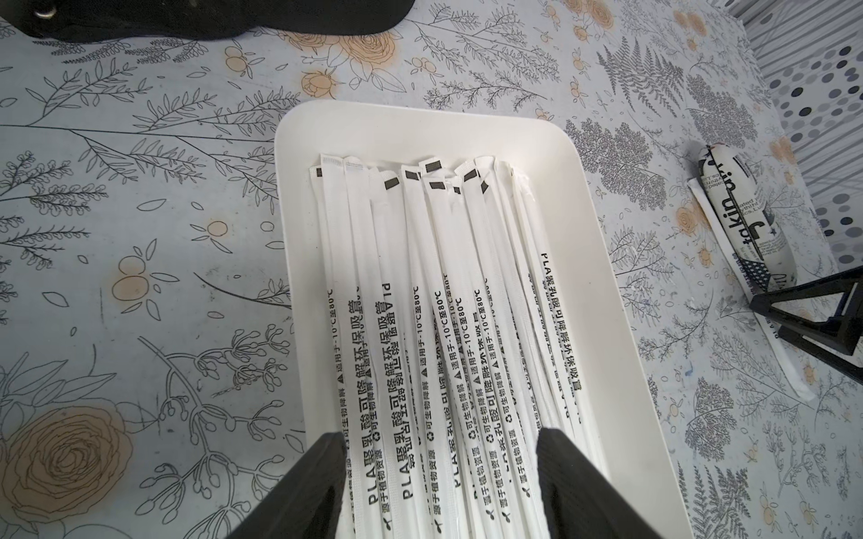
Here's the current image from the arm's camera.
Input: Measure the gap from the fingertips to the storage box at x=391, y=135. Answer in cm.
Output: 14.7 cm
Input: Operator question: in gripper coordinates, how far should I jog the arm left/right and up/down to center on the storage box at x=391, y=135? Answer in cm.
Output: 2.5 cm left, 7.4 cm up
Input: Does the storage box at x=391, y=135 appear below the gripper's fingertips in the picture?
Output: no
